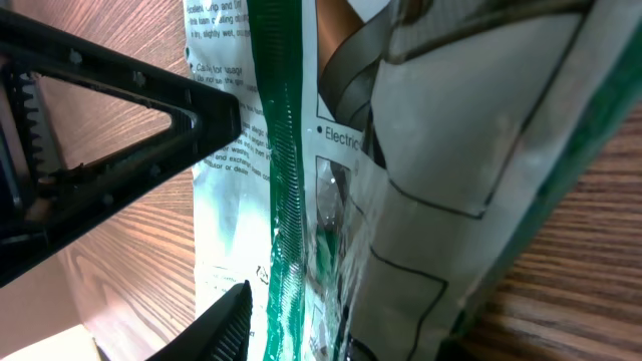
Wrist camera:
deeper of pixel 121,60 and pixel 181,313: Pixel 181,313.
more remote of pixel 204,124 and pixel 15,245: Pixel 204,124.
pixel 571,229-pixel 128,113 closer to camera: Pixel 571,229.
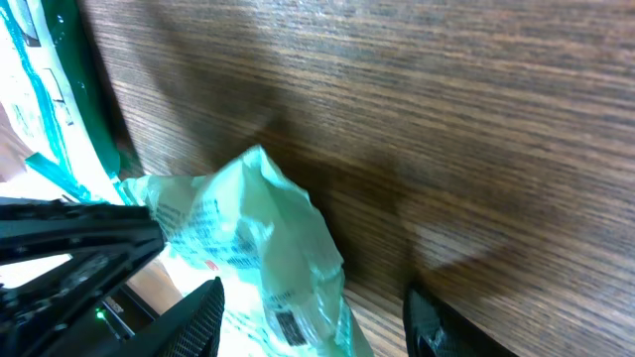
deeper of pixel 434,342 and pixel 33,19: Pixel 33,19.
more remote of pixel 318,120 and pixel 69,87: Pixel 69,87.
pixel 443,164-pixel 114,281 closer to camera: Pixel 443,164.
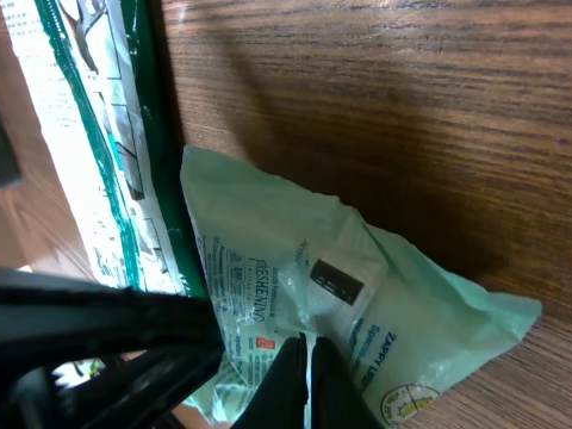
deeper of pixel 33,174 and pixel 113,128: Pixel 33,174.
more remote of pixel 518,106 and pixel 213,342: Pixel 213,342.
pixel 227,387-pixel 347,346 closer to camera: Pixel 347,346.
